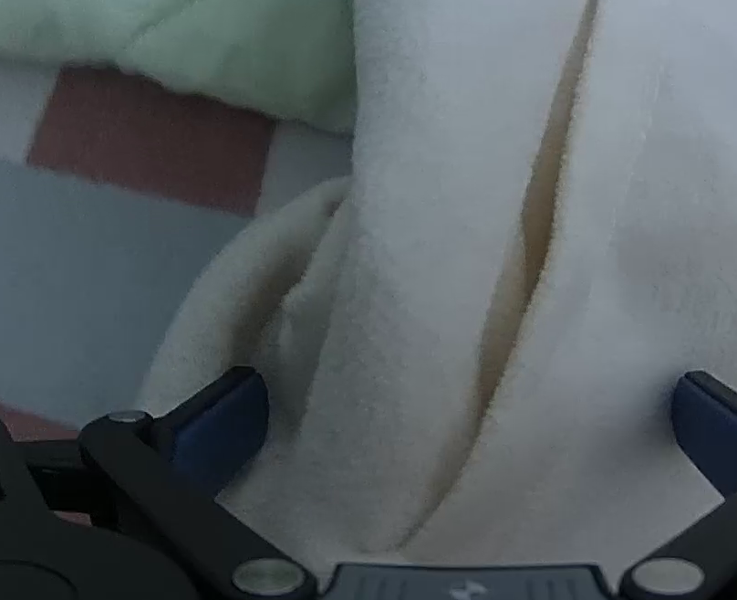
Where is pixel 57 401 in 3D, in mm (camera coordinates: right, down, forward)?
(-78, 26, 154)

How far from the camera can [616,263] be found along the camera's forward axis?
0.136m

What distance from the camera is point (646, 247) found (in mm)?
138

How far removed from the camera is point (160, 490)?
84 mm

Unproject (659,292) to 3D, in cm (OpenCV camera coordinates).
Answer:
(6.3, -0.1, 13.8)

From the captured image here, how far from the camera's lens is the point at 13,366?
0.506ft

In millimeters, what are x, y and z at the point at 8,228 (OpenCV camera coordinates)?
(-97, -17, 162)

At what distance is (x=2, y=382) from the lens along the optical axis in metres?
0.152

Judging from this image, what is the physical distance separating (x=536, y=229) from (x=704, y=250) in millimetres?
44

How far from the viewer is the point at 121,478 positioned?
3.42 inches

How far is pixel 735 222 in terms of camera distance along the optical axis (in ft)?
0.467

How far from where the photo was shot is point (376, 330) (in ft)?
0.388

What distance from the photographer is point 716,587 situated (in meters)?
0.060

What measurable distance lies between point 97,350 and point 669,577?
0.139 m
